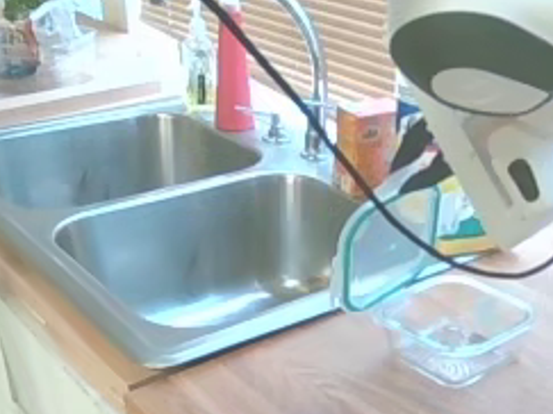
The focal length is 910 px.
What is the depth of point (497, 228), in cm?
69.2
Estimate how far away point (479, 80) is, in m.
0.503
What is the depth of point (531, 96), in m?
0.517
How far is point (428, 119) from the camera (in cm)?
70.0
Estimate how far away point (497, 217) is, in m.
0.686
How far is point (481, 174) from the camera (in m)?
0.678
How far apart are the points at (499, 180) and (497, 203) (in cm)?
1.8
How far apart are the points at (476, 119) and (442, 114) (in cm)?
7.4
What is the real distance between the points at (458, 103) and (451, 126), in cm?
15.2
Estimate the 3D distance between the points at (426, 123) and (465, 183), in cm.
6.0
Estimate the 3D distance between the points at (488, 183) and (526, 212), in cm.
4.8
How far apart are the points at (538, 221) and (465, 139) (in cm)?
8.5
